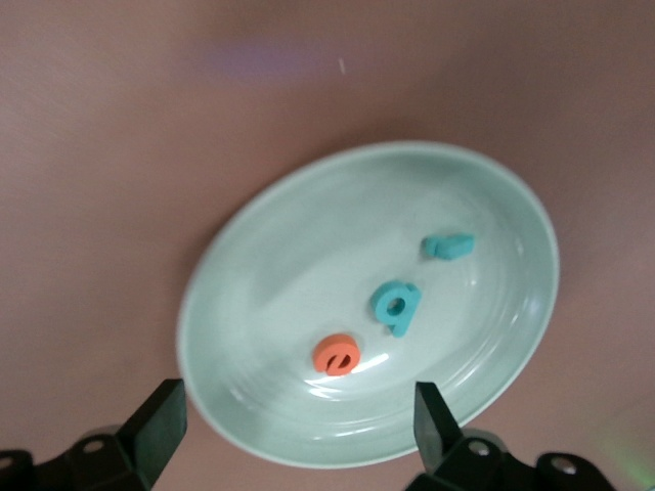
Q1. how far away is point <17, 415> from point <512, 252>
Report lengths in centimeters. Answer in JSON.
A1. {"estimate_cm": 28.2}

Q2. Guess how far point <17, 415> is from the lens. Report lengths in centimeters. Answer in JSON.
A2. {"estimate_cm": 21.2}

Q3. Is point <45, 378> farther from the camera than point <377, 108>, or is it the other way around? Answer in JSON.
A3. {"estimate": "point <45, 378>"}

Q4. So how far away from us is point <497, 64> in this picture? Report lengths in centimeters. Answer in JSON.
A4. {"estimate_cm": 18.0}

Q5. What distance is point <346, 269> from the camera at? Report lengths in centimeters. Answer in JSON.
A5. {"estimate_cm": 20.8}

